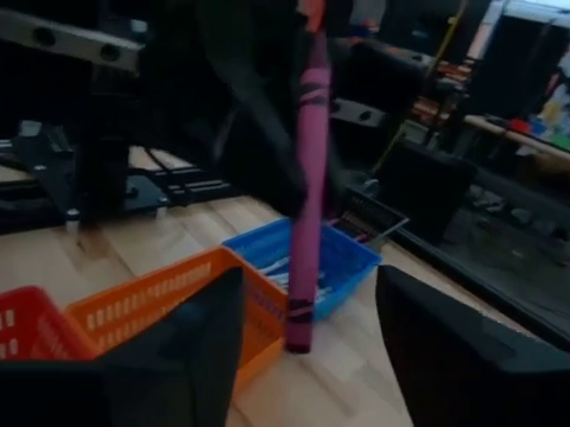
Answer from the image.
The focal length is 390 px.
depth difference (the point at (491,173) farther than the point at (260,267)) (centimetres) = 219.1
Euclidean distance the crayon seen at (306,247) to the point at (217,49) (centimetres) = 7.3
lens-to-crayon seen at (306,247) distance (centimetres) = 11.2
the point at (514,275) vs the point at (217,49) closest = point at (217,49)
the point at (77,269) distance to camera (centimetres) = 36.0
